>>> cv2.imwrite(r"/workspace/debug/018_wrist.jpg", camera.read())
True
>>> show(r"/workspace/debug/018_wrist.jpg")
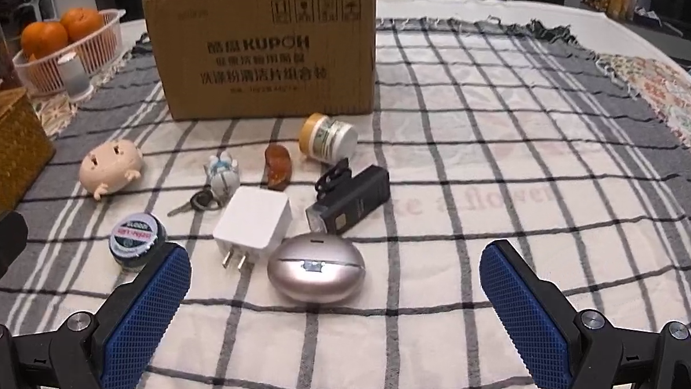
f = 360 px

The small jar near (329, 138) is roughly 52 mm across.
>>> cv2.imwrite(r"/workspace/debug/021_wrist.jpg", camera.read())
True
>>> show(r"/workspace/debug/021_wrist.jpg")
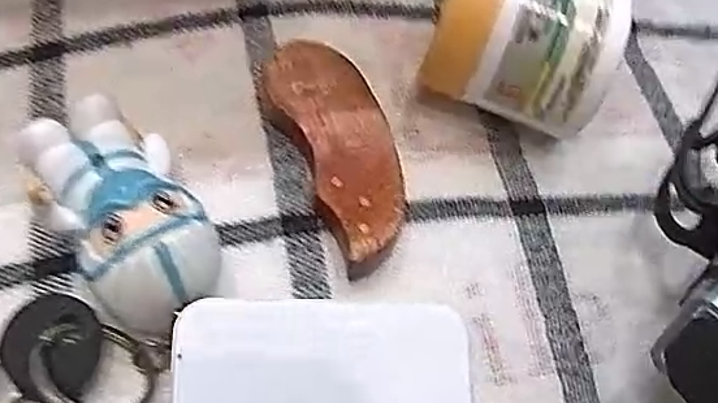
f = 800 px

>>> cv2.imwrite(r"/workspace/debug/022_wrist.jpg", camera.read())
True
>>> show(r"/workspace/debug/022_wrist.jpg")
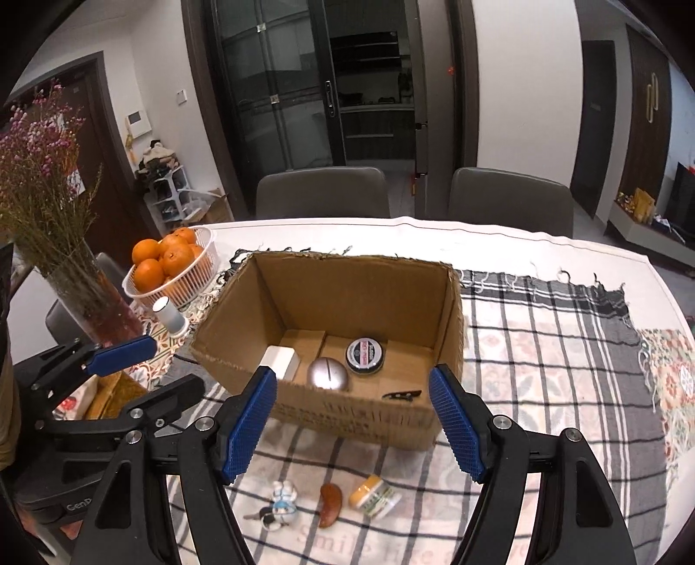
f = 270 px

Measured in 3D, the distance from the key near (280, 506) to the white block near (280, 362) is 181 mm.
